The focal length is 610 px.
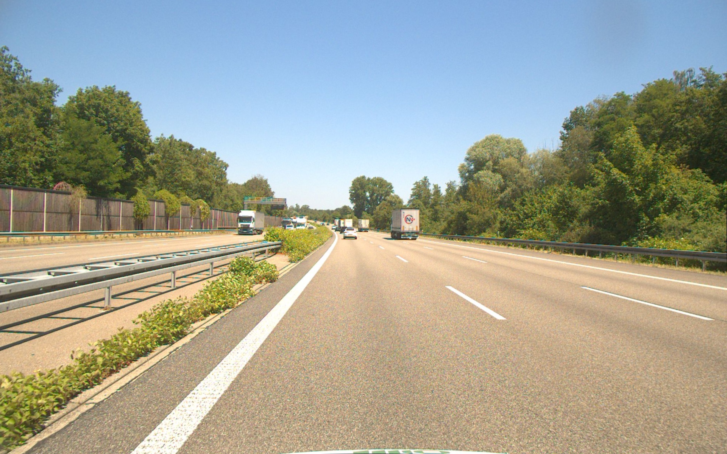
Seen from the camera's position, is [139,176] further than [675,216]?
Yes

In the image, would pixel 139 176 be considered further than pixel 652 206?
Yes

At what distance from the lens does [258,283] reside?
16872 millimetres

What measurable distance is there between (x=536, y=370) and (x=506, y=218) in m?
60.9

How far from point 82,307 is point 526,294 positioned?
9.51 m

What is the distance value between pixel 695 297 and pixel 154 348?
12.2m

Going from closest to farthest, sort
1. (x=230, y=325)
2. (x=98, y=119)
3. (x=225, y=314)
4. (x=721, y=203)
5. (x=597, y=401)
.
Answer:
(x=597, y=401) < (x=230, y=325) < (x=225, y=314) < (x=721, y=203) < (x=98, y=119)

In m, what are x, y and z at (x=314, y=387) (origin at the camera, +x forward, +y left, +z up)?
(5.85, 0.53, -1.50)

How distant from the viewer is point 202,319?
1001cm

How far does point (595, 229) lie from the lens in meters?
41.2

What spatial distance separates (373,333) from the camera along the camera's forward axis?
353 inches

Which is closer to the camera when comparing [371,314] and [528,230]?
[371,314]

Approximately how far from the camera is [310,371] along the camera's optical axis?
6.53 m

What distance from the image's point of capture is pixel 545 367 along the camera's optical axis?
6832 mm

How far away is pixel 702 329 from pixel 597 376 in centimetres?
430

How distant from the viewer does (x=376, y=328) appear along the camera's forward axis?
9.44 m

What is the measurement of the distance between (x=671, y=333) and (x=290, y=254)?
20033 mm

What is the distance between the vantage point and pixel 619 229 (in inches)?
1554

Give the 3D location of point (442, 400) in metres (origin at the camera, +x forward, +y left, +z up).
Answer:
(5.43, -0.65, -1.50)

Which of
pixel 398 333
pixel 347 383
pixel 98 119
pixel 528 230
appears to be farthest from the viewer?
pixel 98 119

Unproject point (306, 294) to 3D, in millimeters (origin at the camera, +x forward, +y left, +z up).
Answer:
(14069, 1459, -1559)

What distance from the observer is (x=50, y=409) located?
4.61 meters

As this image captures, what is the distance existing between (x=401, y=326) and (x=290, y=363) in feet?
10.2
